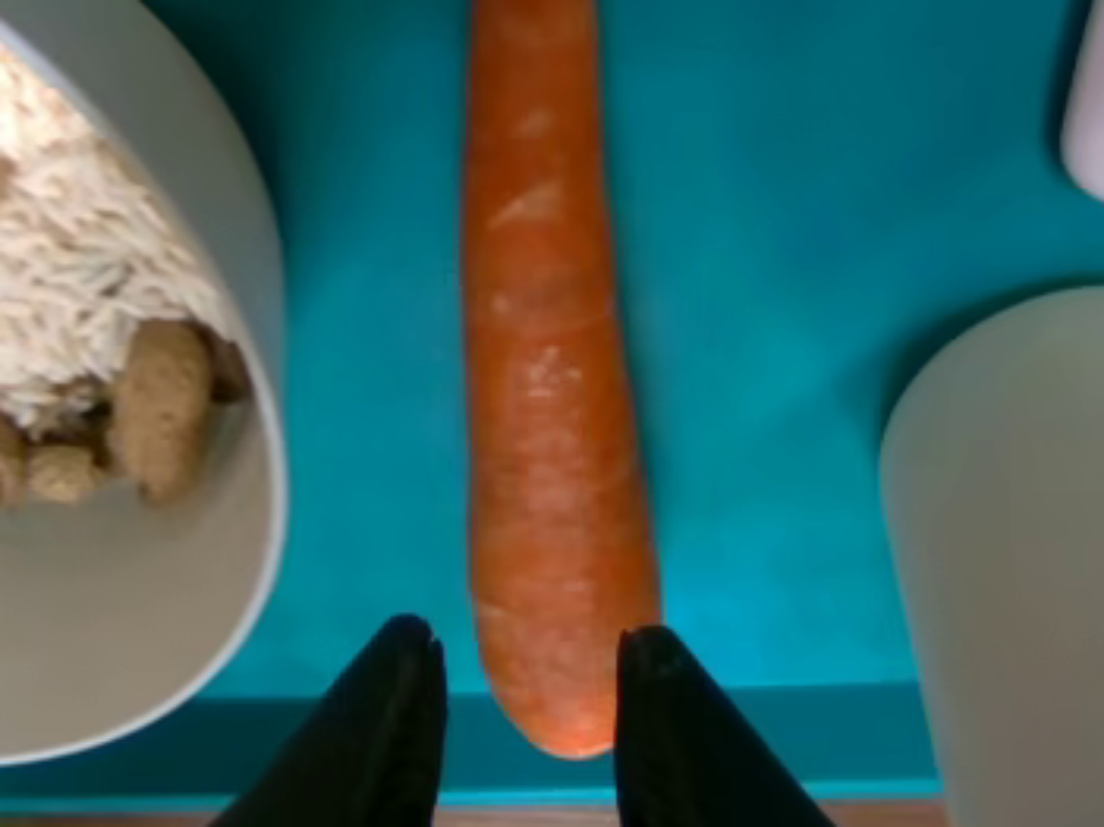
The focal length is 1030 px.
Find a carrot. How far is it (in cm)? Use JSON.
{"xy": [567, 580], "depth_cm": 14.7}
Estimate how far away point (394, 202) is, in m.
0.15
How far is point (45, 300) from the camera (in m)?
0.13
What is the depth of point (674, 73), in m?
0.14
